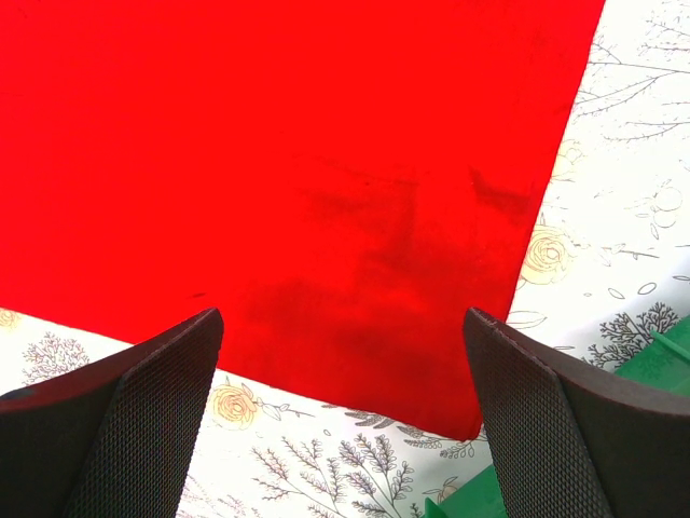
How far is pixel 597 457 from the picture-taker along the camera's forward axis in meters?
0.07

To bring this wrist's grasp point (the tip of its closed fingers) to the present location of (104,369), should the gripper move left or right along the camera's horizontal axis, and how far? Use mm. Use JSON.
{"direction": "left", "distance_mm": 51}

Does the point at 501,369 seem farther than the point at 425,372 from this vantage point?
No

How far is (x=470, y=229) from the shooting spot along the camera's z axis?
0.18 m

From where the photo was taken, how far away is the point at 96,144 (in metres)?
0.21

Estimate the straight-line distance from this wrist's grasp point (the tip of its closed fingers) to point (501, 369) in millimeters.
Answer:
57

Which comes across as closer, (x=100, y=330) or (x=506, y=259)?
(x=506, y=259)

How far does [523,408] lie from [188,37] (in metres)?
0.20

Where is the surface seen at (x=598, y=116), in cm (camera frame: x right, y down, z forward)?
(10.3, -6.0, 17.0)

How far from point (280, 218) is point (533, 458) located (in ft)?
0.47

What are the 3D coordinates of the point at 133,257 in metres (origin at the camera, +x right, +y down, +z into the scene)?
(-0.110, -0.003, 0.218)

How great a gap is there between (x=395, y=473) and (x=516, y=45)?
0.668 ft

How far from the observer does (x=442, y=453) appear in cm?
20.7

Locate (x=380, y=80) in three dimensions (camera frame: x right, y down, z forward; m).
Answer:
(0.015, -0.079, 0.182)

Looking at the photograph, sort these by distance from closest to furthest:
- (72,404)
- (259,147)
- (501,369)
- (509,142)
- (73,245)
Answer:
(72,404)
(501,369)
(509,142)
(259,147)
(73,245)

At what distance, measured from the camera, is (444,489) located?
8.25 inches

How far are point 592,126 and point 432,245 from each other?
80mm

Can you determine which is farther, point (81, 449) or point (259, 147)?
point (259, 147)

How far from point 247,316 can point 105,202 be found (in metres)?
0.10

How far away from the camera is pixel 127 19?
0.647 ft

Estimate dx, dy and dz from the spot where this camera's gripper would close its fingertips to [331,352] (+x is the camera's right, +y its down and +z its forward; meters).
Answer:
(-0.005, 0.024, 0.057)

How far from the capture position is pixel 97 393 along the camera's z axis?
3.03 inches

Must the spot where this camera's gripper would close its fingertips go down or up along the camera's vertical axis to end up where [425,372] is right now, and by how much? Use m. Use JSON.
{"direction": "down", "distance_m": 0.032}

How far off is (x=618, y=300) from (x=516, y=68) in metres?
0.11

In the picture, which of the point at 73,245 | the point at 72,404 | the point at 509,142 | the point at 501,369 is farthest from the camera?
the point at 73,245

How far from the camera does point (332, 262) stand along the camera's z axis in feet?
0.65

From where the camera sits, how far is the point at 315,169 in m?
0.19
